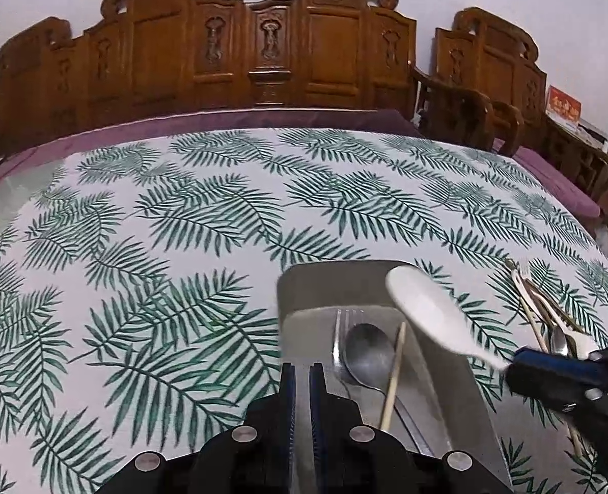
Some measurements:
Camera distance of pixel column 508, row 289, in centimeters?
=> 31.1
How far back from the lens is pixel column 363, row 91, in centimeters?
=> 117.3
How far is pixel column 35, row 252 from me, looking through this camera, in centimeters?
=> 30.9
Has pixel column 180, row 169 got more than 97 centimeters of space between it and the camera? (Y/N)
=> N
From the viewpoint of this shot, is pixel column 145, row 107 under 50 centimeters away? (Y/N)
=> N
